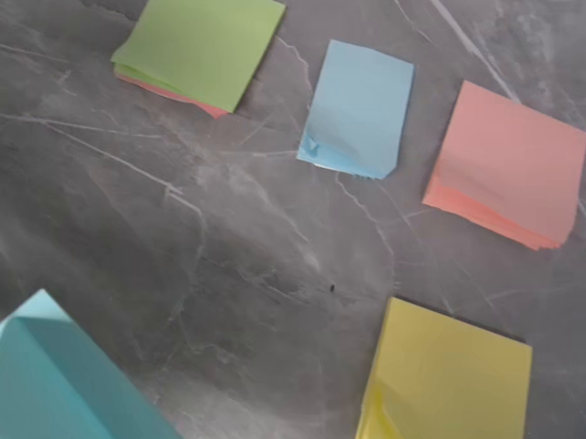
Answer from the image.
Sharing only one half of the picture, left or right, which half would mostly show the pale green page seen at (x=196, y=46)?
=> left
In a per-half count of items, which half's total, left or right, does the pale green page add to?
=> left
